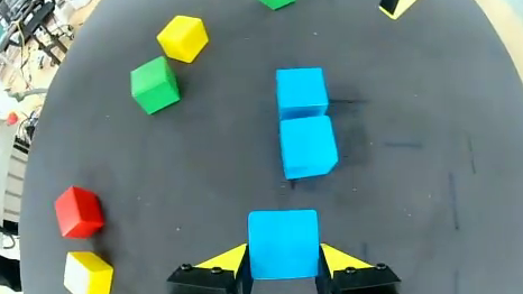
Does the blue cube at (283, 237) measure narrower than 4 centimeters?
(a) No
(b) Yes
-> b
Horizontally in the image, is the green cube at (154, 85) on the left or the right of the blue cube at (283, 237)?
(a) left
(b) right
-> a
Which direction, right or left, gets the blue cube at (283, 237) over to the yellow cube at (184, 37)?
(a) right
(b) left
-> b
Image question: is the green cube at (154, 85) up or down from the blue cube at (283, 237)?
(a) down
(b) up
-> b
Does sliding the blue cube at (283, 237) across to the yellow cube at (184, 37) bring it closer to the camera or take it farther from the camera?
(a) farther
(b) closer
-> a
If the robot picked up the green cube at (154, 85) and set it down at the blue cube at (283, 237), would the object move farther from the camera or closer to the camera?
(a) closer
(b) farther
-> a
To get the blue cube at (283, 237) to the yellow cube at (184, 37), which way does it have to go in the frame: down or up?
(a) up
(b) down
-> a
